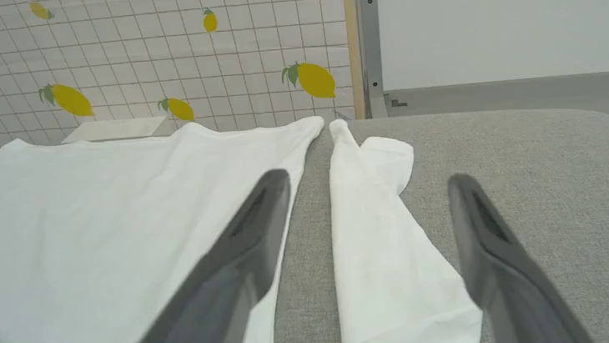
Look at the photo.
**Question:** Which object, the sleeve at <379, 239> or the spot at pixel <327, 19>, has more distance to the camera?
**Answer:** The spot at pixel <327, 19> is the farther one.

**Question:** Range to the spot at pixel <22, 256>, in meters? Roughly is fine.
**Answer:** Its depth is about 0.33 m.

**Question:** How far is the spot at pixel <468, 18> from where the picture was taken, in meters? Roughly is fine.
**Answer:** I'd estimate 0.98 m.

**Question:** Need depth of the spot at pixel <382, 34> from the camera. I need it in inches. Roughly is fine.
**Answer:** Looks like 41 in.

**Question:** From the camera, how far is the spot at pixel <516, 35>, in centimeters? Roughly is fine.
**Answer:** Roughly 99 cm.

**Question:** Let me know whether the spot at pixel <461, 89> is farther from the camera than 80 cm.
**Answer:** yes

